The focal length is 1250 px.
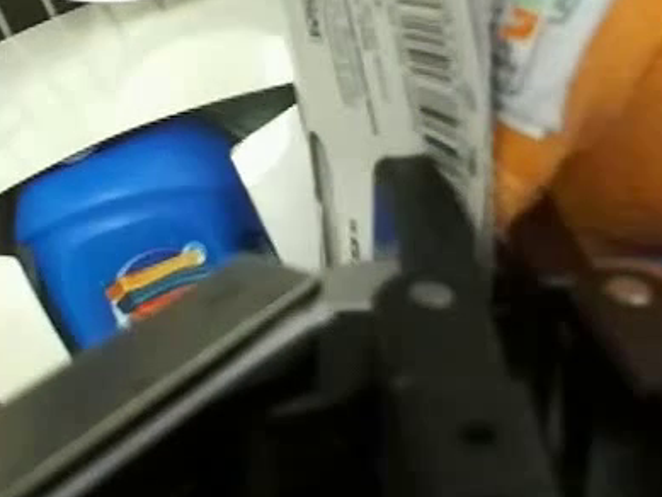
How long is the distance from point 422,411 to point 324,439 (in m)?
0.02

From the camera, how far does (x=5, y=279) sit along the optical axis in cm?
36.2

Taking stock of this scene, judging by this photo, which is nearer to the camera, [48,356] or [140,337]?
[140,337]

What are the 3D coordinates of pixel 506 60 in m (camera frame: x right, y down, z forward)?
(0.021, -0.023, 0.154)

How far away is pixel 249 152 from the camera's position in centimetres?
36.1

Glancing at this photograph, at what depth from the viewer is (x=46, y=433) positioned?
10.5 centimetres

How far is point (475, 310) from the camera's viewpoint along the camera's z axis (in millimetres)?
126

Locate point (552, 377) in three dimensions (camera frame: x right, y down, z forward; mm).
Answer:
(24, 14, 140)

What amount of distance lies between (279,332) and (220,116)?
0.25 metres

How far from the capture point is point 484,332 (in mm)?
122

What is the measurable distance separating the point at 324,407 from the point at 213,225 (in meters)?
0.23

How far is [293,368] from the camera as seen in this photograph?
12.0 cm

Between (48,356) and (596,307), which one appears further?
(48,356)

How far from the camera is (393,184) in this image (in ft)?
0.53

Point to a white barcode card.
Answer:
[365, 17]

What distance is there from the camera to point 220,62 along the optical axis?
0.37m
